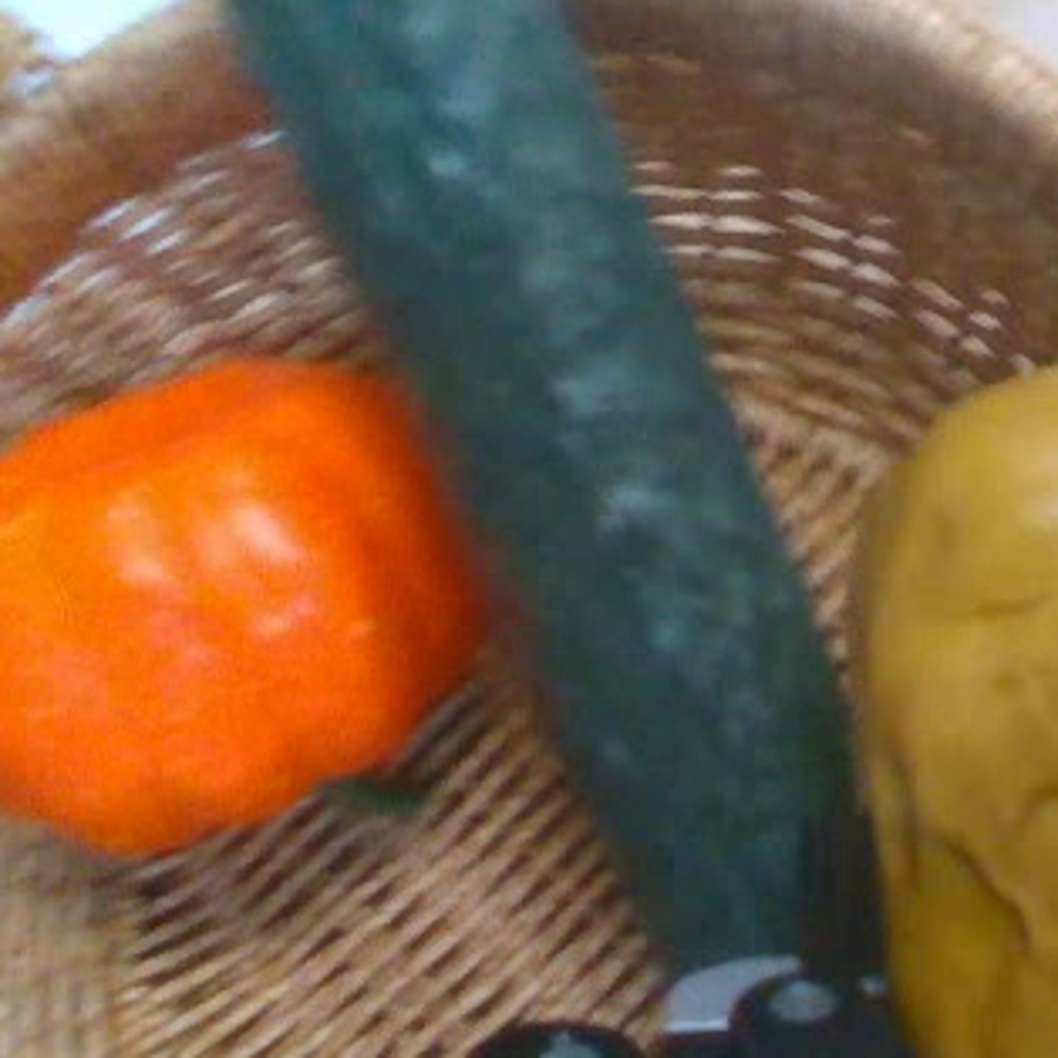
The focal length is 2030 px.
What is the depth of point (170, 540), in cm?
25.9
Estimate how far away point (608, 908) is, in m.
0.307
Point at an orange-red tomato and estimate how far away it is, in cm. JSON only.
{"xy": [197, 604], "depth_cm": 25.8}
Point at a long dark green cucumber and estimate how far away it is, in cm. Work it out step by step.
Position in the image: (412, 52)
Edges: (417, 390), (672, 275)
Size in the image = sqrt((672 - 417)^2 + (390 - 275)^2) = 280 px
True size: about 3.4 cm
Depth = focal length * true size / size in the image = 2030 * 3.4 / 280 = 24.6 cm
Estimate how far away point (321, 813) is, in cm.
32.7
